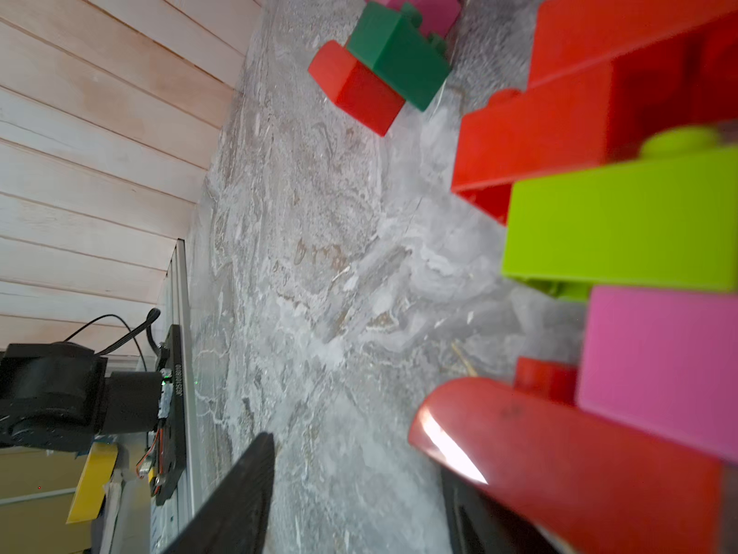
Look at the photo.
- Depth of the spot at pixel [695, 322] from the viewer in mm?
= 43
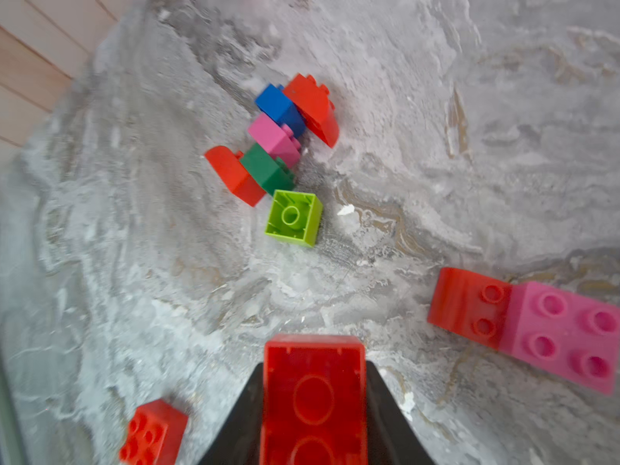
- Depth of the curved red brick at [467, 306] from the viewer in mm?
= 133
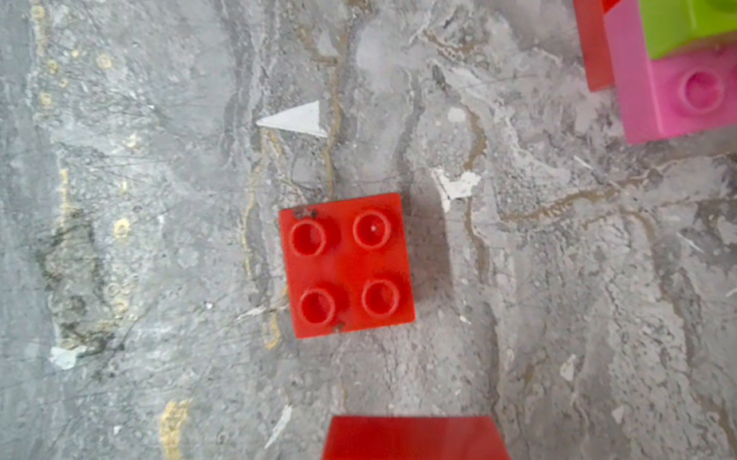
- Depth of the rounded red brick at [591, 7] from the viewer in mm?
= 134
